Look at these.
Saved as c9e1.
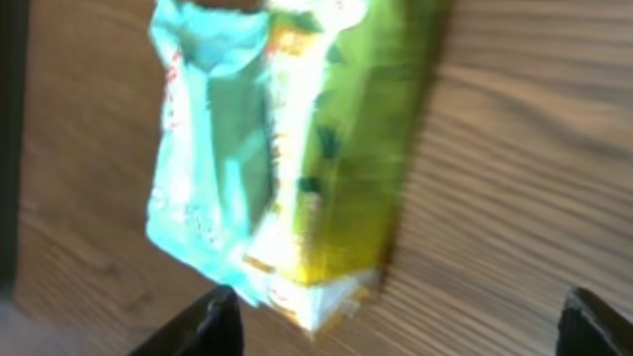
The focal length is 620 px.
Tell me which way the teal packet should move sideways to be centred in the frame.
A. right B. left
A.

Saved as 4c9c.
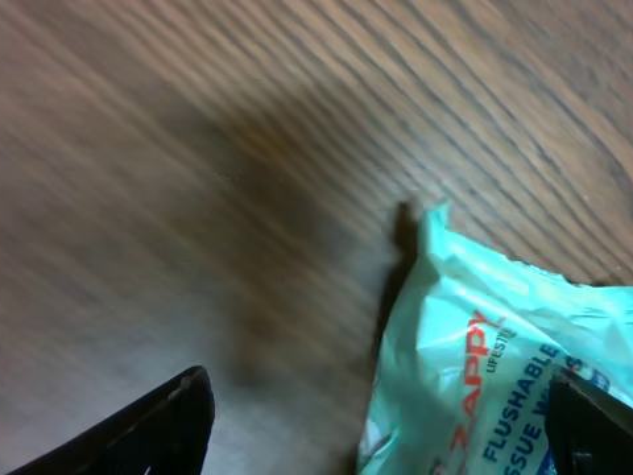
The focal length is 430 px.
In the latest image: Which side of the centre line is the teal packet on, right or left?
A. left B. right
B.

